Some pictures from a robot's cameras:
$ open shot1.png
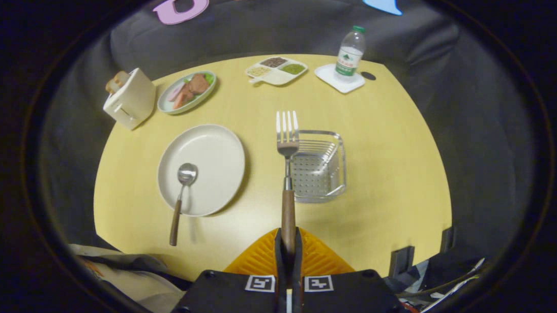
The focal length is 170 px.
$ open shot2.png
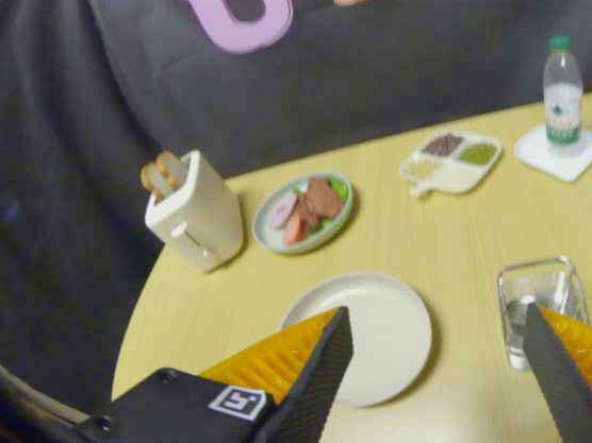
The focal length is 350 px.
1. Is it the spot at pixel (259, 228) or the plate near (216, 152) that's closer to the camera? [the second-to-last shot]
spot at pixel (259, 228)
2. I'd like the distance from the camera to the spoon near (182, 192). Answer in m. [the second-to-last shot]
0.307
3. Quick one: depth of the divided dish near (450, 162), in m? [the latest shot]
0.581
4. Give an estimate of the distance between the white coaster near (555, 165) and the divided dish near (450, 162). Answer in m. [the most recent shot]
0.194
